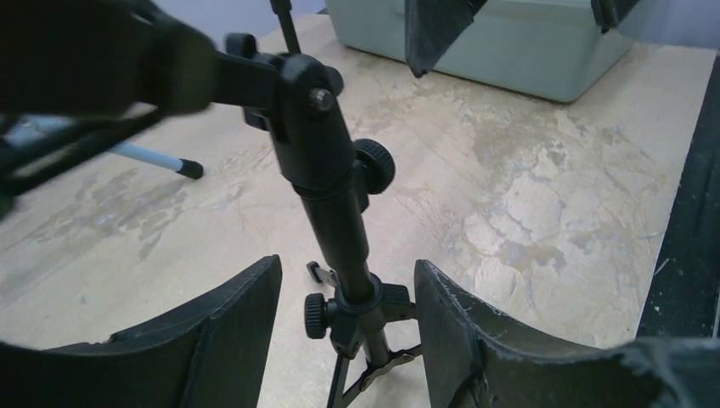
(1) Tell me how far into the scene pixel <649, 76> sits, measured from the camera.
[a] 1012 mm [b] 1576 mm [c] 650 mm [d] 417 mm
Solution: [d]
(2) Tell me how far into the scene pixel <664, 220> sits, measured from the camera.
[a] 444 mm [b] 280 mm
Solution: [b]
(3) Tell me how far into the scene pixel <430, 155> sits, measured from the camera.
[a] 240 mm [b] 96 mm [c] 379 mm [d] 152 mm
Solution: [c]
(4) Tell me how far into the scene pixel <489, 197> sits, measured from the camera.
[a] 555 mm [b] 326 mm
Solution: [b]
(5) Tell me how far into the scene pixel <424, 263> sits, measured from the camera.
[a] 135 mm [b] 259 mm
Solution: [a]
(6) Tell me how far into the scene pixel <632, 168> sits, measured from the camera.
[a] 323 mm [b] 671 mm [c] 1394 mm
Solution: [a]
